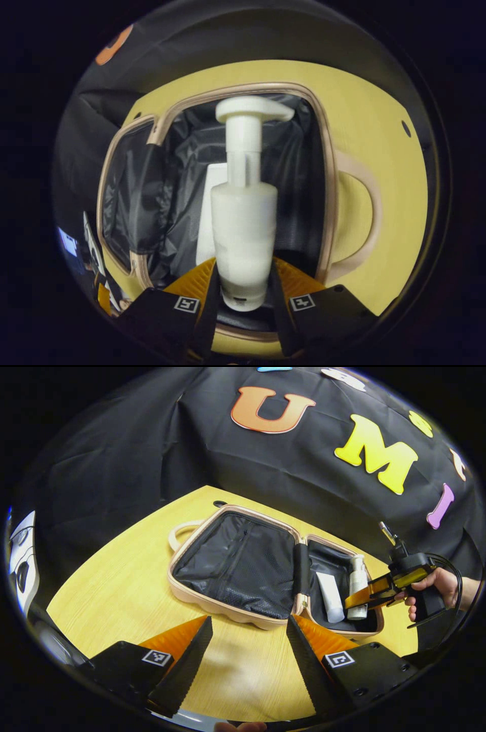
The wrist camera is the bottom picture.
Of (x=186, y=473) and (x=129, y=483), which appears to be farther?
(x=186, y=473)

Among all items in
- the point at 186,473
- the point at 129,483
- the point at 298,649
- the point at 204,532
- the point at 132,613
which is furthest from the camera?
the point at 186,473

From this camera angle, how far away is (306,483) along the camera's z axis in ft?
1.665

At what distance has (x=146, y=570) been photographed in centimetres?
25.5

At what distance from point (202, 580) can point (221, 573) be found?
0.035 metres

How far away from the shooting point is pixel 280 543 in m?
0.365

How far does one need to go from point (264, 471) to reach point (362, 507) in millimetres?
414

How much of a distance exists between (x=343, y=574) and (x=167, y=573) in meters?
0.451

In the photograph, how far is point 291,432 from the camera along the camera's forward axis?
0.400 meters

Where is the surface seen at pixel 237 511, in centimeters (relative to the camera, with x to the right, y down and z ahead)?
(-1.6, -11.1, 40.0)

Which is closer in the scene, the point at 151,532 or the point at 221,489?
the point at 151,532

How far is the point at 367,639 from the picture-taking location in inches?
9.40

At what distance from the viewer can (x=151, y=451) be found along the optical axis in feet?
1.418

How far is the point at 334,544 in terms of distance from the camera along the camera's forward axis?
16.15 inches

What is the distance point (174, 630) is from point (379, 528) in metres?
0.774

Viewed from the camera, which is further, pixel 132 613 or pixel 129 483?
pixel 129 483

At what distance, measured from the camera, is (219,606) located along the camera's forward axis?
20.1 centimetres

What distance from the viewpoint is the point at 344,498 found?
19.36 inches

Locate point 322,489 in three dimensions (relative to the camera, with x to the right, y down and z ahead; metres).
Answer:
(0.288, -0.252, 0.504)

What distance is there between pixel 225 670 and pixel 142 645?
15.3 cm

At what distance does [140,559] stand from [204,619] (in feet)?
0.711

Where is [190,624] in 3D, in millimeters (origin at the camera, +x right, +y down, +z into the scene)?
(-46, 73, 120)

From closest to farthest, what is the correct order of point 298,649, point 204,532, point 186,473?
point 298,649
point 204,532
point 186,473
